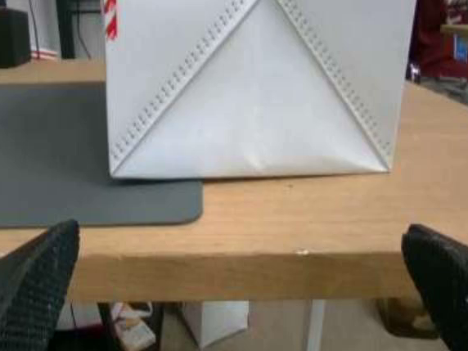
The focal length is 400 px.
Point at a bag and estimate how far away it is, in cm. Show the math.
Location: (258, 33)
Edges: (106, 49), (407, 49)
Apparent span = 407 - 106 = 301 px
Actual span: about 19.4 cm
Distance = focal length * actual span / apparent span = 400 * 19.4 / 301 = 25.8 cm
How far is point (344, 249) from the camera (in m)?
0.179
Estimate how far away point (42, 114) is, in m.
0.402
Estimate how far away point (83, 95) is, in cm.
48.8
